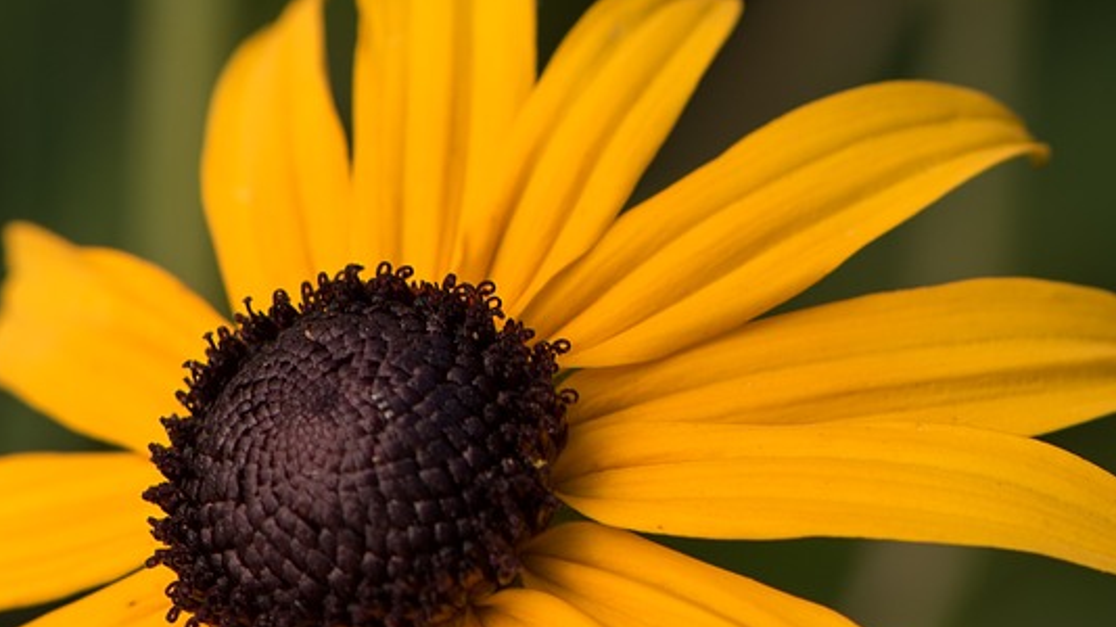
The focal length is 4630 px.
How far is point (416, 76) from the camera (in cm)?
20.5
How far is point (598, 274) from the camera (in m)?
0.201
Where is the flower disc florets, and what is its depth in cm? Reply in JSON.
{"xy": [358, 467], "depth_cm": 19.5}
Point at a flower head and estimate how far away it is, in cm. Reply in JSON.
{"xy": [462, 600], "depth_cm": 19.4}
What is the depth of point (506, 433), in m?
0.195
